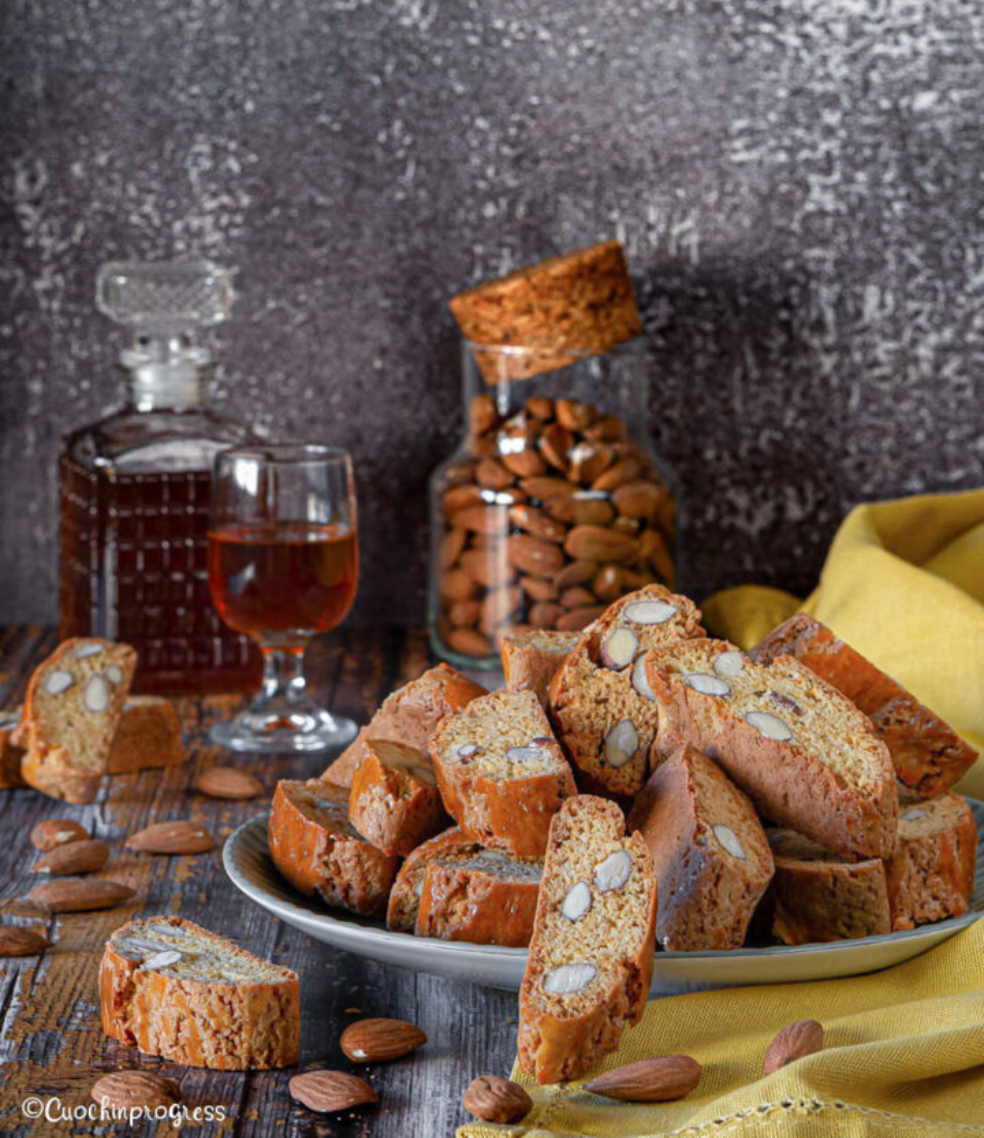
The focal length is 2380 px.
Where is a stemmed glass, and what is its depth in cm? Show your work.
Position in the image: (282, 580)
Edges: (282, 443), (282, 750)
Size in the image = 750 - 443 = 307 px
Physical size: about 10.0 cm
Depth = focal length * physical size / size in the image = 2380 * 10.0 / 307 = 77.5 cm
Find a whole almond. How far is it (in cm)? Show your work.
Position in the image: (649, 1079)
Edges: (581, 1089), (700, 1073)
Size in the image = sqrt((700 - 581)^2 + (1089 - 1073)^2) = 120 px
Physical size: about 2.8 cm
Depth = focal length * physical size / size in the image = 2380 * 2.8 / 120 = 55.5 cm
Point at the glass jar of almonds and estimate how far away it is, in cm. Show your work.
Position in the image: (545, 497)
Edges: (485, 666), (595, 349)
Size in the image = sqrt((595 - 485)^2 + (666 - 349)^2) = 336 px
Physical size: about 11.9 cm
Depth = focal length * physical size / size in the image = 2380 * 11.9 / 336 = 84.3 cm
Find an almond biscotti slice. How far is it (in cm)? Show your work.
Position in the image: (586, 943)
Edges: (565, 1077), (608, 803)
Size in the image = sqrt((608 - 565)^2 + (1077 - 803)^2) = 277 px
Physical size: about 6.5 cm
Depth = focal length * physical size / size in the image = 2380 * 6.5 / 277 = 55.8 cm
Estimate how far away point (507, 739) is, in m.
0.61
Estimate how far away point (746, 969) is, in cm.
57.7
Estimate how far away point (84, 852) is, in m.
0.67
